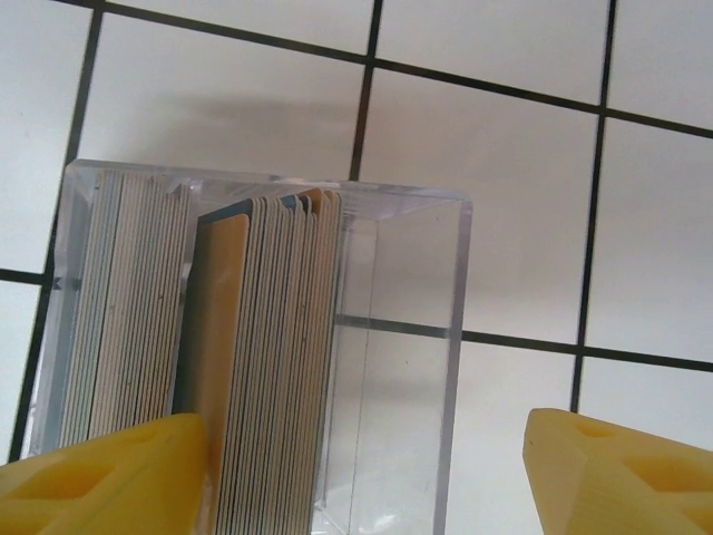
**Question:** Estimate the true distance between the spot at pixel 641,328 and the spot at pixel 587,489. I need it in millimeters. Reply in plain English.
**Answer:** The real-world distance between the spot at pixel 641,328 and the spot at pixel 587,489 is approximately 138 mm.

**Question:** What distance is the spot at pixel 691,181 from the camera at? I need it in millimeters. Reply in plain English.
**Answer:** The estimated depth of the spot at pixel 691,181 from the camera is 187 mm.

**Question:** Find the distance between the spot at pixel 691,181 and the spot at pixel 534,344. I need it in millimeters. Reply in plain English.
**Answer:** The direct distance between the spot at pixel 691,181 and the spot at pixel 534,344 works out to 101 mm.

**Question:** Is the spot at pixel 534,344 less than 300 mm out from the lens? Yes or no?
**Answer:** yes

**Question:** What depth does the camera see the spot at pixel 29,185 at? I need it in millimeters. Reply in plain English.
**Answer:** Relative to the camera, the spot at pixel 29,185 sits at a depth of 151 mm.

